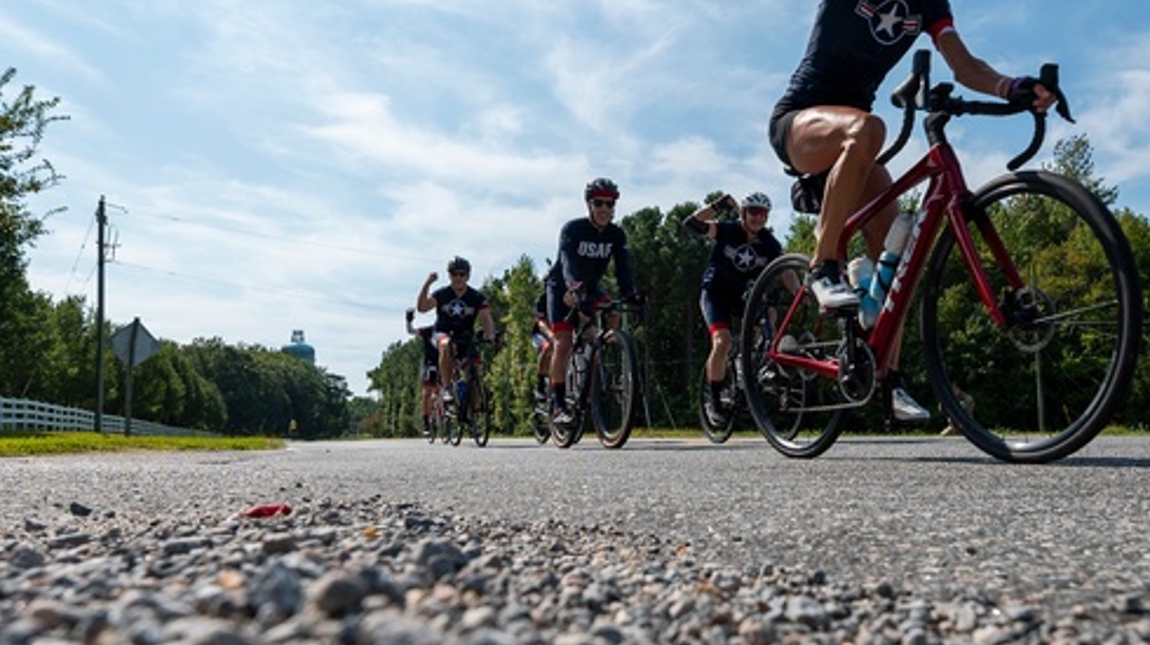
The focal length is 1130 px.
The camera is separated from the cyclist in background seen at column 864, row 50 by 3.24 m.
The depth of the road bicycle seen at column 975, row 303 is 3.21 m.
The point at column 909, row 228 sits 3.03 m from the camera.
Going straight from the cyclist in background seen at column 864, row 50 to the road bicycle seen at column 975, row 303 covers 0.79 m.
